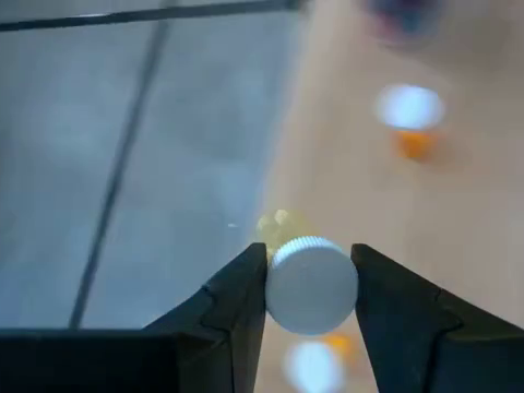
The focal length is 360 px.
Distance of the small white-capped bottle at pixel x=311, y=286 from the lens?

about 9.2 cm

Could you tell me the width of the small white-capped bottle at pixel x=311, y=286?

about 2.4 cm

